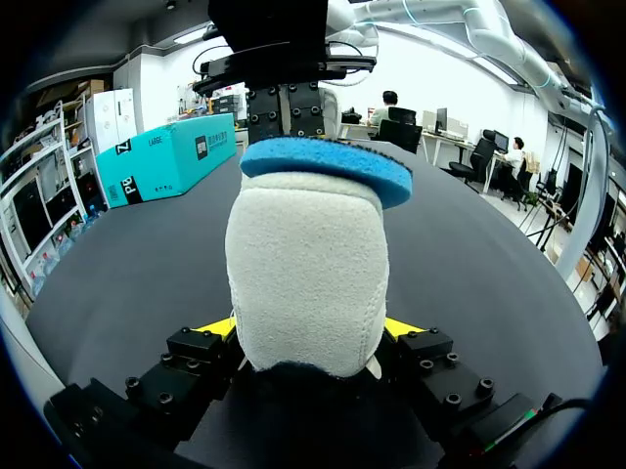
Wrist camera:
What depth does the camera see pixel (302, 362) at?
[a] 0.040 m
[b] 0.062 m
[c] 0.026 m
b
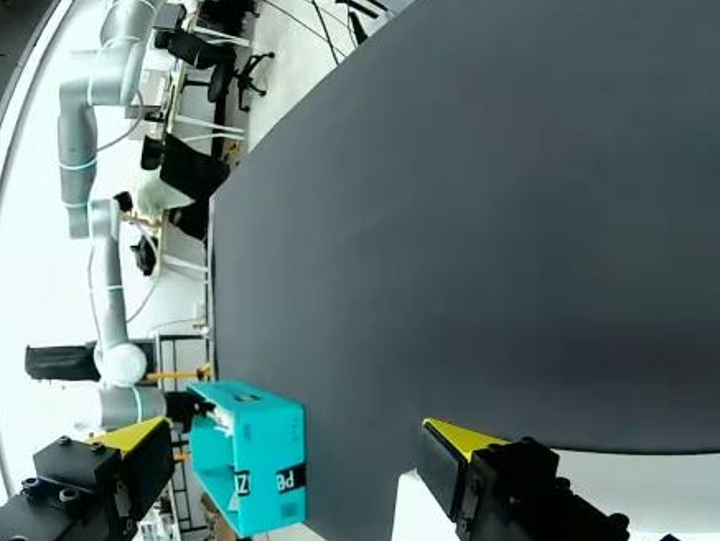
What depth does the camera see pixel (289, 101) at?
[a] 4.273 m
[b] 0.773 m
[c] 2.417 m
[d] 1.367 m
c
